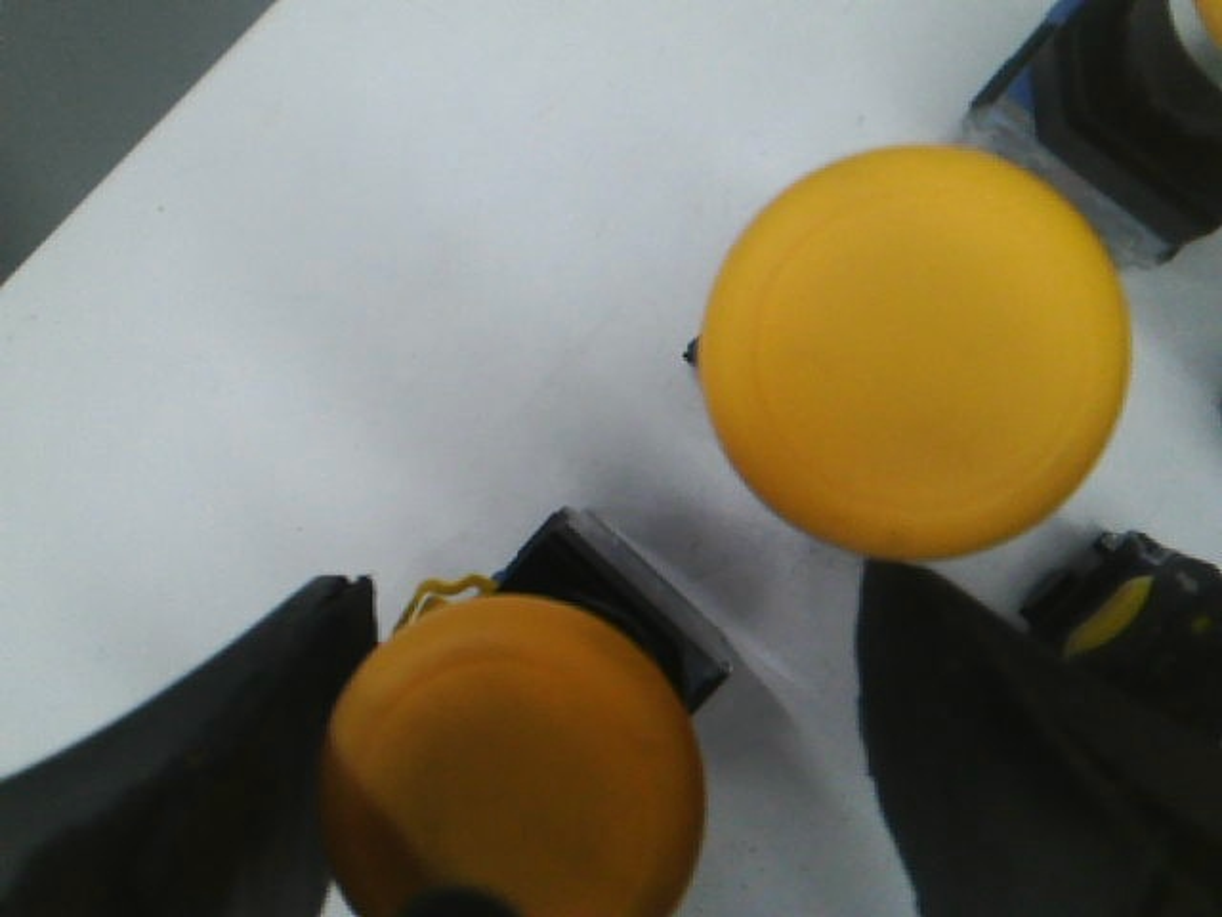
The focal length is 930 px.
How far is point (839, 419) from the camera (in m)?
0.086
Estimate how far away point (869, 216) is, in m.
0.086
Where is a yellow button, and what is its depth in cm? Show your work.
Location: (913, 339)
Edge pixels: (722, 272), (1112, 429)
Size in pixels = sqrt((1112 - 722)**2 + (429 - 272)**2) = 420 px
Real size ~ 3.8 cm
Depth = focal length * real size / size in pixels = 930 * 3.8 / 420 = 8.4 cm
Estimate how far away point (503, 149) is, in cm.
16.7
